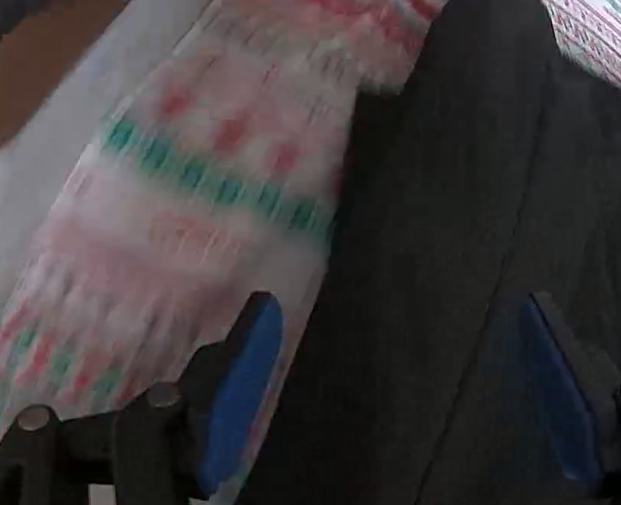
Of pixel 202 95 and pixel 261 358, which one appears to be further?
pixel 202 95

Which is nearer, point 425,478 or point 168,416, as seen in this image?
point 168,416

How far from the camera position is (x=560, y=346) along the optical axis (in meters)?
0.09

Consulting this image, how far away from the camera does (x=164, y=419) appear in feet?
0.25

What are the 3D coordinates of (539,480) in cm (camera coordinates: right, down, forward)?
(9.6, 10.7, 17.4)

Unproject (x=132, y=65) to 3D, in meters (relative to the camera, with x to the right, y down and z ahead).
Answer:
(-0.078, -0.074, 0.174)

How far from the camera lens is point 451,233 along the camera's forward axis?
0.18 metres

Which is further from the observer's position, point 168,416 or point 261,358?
point 261,358

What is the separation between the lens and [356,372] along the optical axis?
16.5 cm

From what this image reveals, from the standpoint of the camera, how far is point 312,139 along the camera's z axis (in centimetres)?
19.1

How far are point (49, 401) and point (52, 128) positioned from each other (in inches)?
4.04

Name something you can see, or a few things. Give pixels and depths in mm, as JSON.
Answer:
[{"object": "dark garment", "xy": [493, 238], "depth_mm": 187}, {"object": "patterned blanket", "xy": [280, 71], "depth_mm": 192}]

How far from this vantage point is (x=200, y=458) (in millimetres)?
71

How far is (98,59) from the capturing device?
172mm

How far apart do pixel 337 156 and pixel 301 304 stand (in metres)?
0.06

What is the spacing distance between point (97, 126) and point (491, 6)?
0.21 metres

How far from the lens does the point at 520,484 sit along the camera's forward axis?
172 millimetres

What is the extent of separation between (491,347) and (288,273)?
0.286 feet
